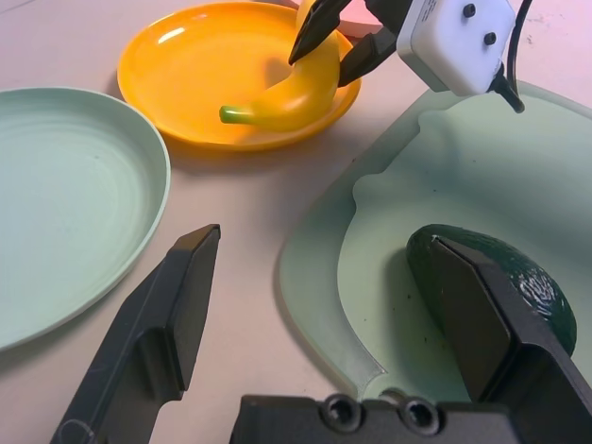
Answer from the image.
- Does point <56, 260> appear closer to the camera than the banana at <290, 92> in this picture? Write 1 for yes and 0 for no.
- 1
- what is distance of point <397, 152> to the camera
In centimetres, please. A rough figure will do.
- 28 centimetres
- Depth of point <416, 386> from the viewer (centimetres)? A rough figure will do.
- 18 centimetres
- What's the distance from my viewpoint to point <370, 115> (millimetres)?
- 306 millimetres
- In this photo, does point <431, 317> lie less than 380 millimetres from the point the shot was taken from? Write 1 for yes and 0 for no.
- 1
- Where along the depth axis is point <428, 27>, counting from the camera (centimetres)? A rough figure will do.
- 17 centimetres
